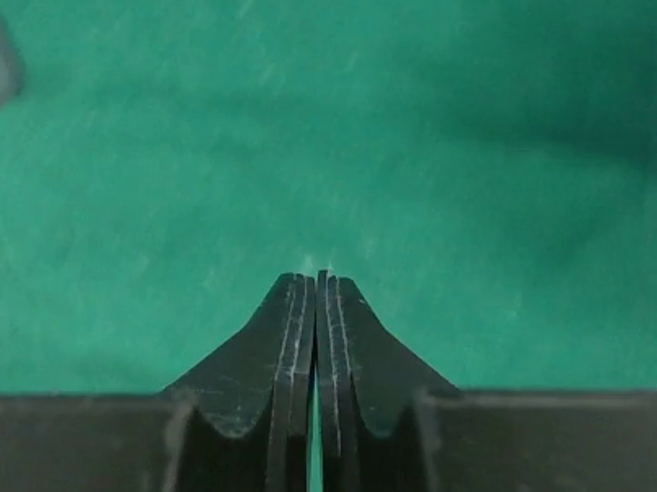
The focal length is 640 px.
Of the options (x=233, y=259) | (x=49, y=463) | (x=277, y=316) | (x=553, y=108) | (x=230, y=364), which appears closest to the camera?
(x=49, y=463)

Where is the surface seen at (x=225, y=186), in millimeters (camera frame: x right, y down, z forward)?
(-34, -20, 210)

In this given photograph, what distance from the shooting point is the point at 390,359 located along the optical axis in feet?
0.302

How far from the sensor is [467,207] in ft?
0.560

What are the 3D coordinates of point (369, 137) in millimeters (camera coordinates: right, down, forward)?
(11, -29, 168)

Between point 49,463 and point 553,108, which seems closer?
point 49,463

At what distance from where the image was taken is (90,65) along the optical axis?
0.196m

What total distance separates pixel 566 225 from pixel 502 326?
0.164ft

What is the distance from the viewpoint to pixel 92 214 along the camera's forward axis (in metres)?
0.263

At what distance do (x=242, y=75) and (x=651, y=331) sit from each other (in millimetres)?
130

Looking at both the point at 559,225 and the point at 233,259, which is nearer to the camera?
the point at 559,225

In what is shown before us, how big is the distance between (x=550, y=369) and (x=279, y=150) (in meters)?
0.107

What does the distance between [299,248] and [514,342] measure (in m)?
0.075

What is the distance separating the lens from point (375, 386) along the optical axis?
0.268 ft

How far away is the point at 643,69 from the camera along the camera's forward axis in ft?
0.409

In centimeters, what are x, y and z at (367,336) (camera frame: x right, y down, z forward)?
(0.6, 1.4, 10.1)

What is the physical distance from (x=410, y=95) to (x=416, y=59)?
10 mm

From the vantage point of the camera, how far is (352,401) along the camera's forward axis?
0.255 feet

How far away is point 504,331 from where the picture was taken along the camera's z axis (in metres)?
0.200

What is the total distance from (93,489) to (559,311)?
0.562 ft

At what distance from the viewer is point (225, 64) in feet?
0.562

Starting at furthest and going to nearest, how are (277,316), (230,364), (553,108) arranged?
(553,108), (277,316), (230,364)

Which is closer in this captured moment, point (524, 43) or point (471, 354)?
point (524, 43)
